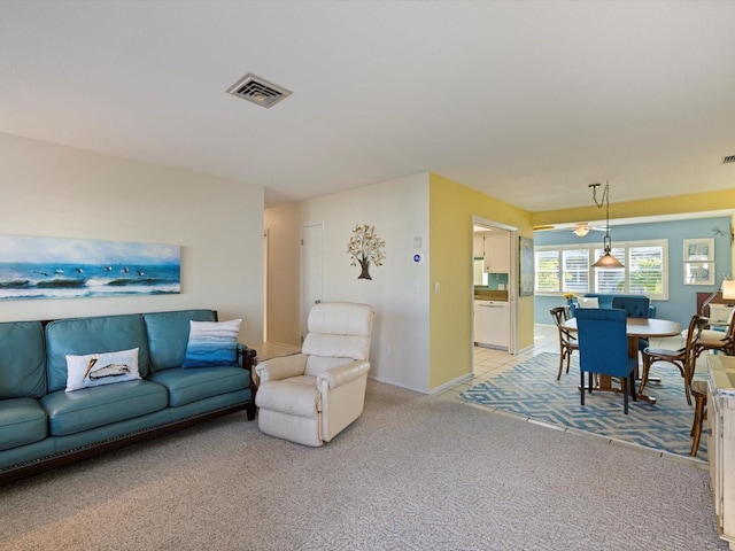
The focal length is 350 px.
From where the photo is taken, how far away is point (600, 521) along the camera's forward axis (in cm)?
196

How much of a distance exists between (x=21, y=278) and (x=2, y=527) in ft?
6.26

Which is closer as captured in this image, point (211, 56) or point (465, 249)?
point (211, 56)

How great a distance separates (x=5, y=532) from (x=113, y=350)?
4.47 feet

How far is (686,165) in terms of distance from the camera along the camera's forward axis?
382 centimetres

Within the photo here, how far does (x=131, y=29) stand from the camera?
171 cm

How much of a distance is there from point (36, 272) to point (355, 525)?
129 inches

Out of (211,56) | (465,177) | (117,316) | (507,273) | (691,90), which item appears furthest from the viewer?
(507,273)

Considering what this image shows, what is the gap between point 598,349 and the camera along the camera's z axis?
140 inches

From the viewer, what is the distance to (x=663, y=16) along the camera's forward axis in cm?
164

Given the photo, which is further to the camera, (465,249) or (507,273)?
(507,273)

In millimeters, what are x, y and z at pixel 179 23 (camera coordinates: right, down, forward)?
(-895, -1202, 1679)

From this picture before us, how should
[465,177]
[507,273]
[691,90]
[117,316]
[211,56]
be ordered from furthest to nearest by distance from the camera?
[507,273] > [465,177] > [117,316] > [691,90] > [211,56]

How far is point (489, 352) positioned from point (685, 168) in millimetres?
3715

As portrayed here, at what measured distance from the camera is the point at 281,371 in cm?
324

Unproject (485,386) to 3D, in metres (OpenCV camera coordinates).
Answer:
(1.47, 1.38, 4.40)

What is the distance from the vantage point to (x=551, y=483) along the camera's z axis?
2.31m

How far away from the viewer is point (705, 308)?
632cm

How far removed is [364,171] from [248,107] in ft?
5.72

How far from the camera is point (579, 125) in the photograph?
2.81 m

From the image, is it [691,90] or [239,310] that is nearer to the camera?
[691,90]

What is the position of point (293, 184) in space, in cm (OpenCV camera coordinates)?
(-96, -119, 458)

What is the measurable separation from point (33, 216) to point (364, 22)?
3.21 metres
